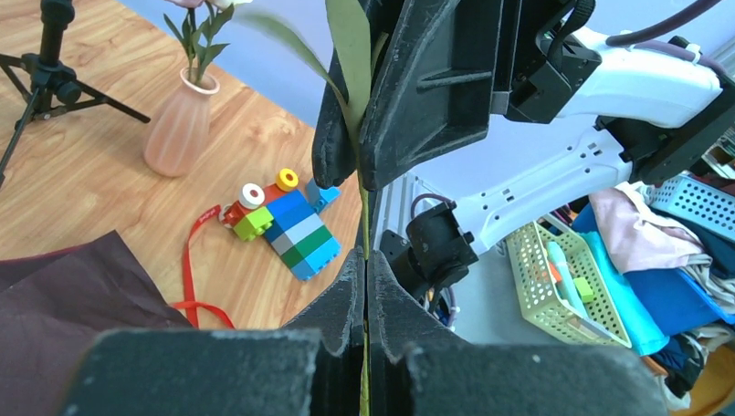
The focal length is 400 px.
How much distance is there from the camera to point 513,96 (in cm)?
25.6

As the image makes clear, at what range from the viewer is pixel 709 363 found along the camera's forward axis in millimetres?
1000

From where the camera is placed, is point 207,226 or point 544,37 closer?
point 544,37

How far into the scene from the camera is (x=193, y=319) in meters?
0.374

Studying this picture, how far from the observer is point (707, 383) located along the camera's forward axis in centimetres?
99.2

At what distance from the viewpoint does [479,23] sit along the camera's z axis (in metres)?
0.141

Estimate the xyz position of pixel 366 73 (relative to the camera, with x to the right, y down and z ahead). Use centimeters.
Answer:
(0.0, -3.8, 11.3)

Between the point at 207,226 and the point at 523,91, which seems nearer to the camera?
the point at 523,91

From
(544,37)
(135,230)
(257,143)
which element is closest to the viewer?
(544,37)

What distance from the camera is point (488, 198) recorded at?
1.539 feet

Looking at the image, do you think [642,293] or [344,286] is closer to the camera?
[344,286]

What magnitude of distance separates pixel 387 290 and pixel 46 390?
0.976ft

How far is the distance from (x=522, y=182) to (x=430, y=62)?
1.216 feet

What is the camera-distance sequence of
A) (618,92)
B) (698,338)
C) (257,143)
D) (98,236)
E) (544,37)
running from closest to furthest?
(544,37) < (618,92) < (98,236) < (257,143) < (698,338)

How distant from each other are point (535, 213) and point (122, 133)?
0.489m

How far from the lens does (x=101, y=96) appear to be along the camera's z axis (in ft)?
1.406

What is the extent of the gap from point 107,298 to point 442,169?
0.627 m

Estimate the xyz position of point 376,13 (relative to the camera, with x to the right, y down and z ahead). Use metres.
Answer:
(0.003, -0.062, 0.126)

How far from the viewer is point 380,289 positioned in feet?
0.332

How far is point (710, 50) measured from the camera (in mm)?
599

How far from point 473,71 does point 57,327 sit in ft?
1.059

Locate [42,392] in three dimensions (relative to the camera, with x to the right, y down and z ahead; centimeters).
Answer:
(-22.0, 12.5, 26.5)

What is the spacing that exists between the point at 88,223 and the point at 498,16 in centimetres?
39.9
